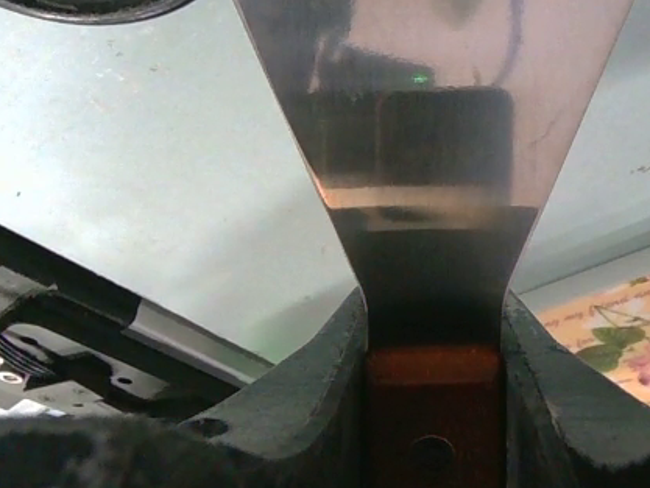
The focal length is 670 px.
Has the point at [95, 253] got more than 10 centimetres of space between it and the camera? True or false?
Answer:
True
